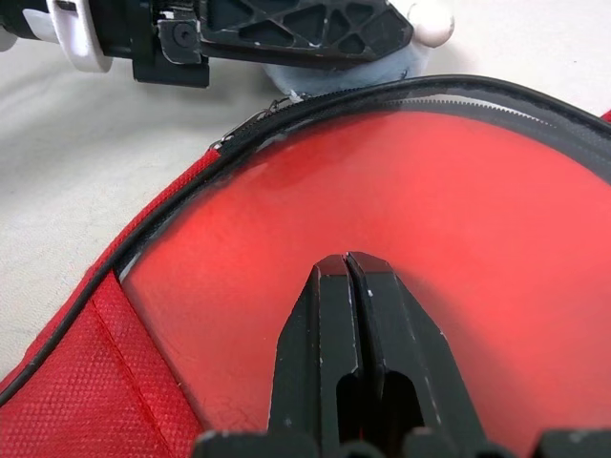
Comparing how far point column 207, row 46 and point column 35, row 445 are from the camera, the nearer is point column 35, row 445.
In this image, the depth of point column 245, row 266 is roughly eleven centimetres.
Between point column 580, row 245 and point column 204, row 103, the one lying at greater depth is point column 204, row 103.
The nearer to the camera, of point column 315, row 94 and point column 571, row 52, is point column 315, row 94.
